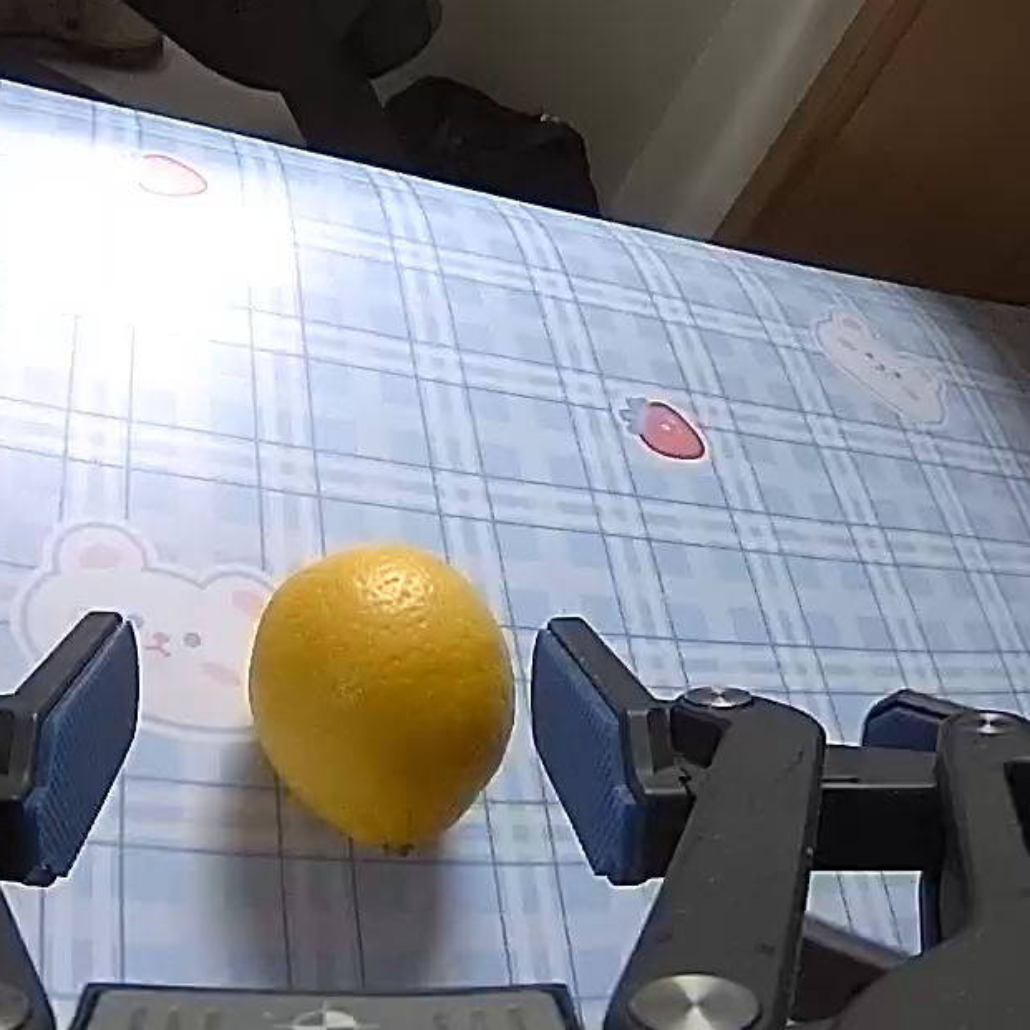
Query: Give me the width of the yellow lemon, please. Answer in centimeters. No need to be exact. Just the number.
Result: 6
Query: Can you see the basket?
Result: No.
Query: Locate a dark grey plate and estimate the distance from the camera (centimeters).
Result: Can't see any dark grey plate.
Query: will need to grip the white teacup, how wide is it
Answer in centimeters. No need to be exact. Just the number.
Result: Not in view.
